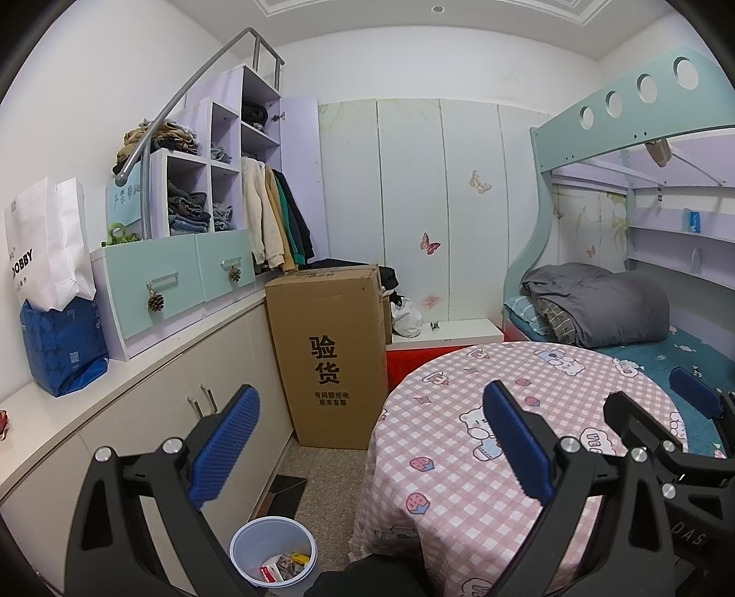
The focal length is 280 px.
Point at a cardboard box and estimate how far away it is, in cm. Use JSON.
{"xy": [327, 326], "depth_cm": 107.2}
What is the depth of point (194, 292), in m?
0.783
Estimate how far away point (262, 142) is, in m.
1.347
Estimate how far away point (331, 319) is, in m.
1.062
